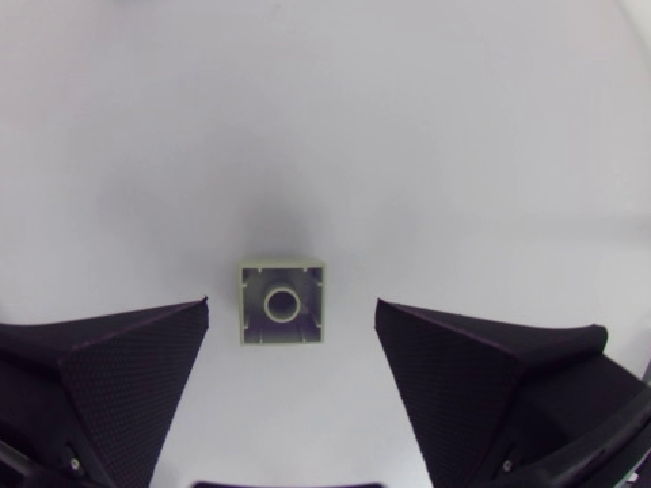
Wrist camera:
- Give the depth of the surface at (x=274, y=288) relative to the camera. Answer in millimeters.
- ~105 millimeters.
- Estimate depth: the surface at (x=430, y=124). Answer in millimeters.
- ~138 millimeters.
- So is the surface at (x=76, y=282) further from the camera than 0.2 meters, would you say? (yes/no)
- No.
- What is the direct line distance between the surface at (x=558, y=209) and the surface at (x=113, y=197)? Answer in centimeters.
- ~25.4 centimeters.
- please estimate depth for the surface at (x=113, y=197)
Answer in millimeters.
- ~112 millimeters.
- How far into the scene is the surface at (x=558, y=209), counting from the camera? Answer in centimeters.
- ~16.2 centimeters.
